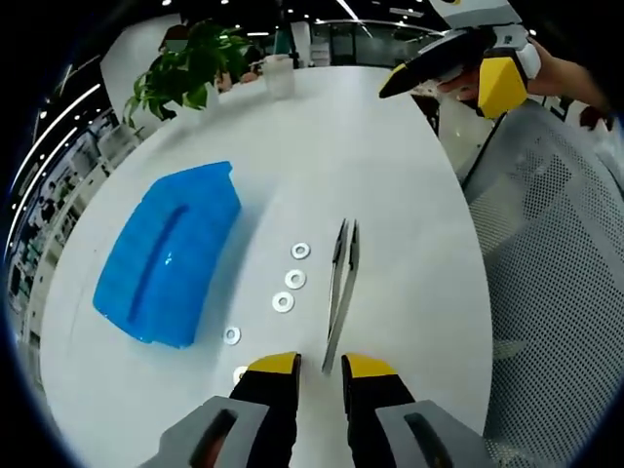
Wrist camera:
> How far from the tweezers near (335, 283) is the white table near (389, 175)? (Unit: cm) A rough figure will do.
14 cm
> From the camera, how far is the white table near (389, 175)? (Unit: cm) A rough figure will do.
22 cm
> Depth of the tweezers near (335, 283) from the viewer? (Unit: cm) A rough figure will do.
15 cm
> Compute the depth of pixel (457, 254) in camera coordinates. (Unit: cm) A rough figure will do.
16 cm
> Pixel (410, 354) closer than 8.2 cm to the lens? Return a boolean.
False
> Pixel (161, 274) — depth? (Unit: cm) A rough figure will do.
17 cm
